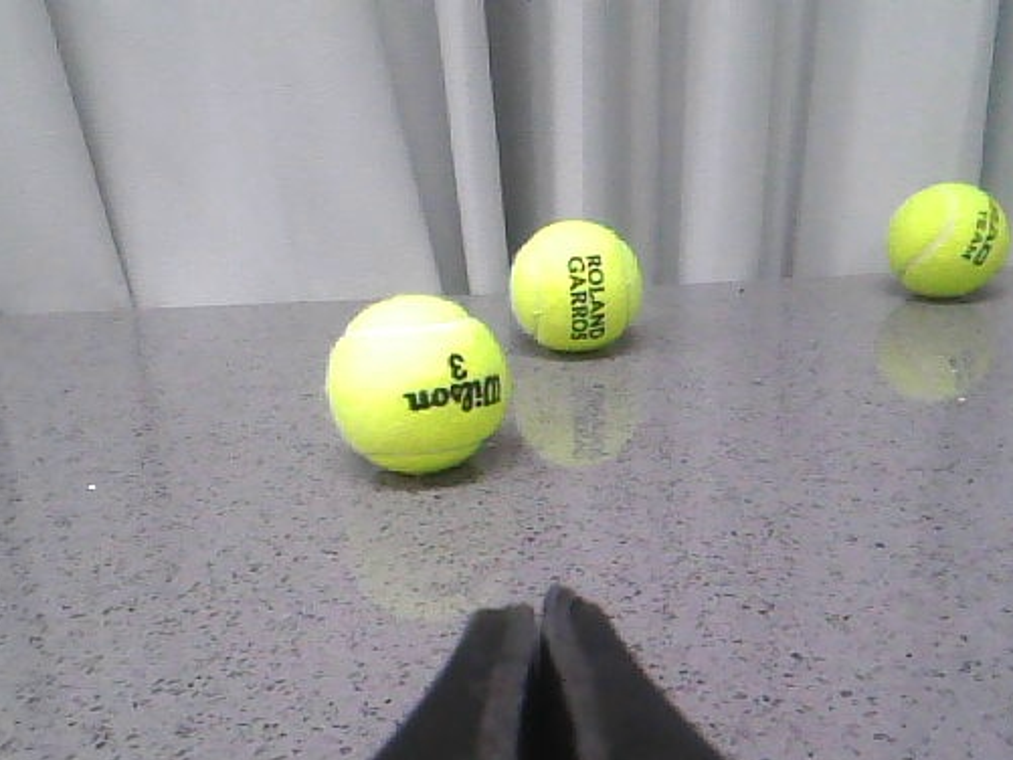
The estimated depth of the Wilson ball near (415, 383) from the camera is 34.6 centimeters.
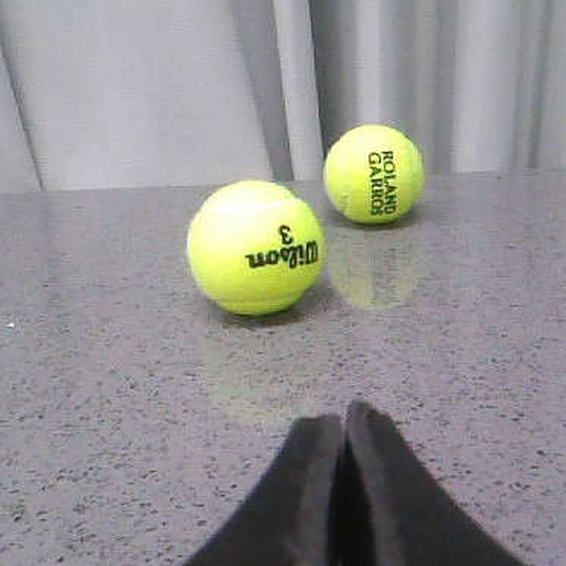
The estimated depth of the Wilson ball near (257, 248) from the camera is 34.6 centimeters.
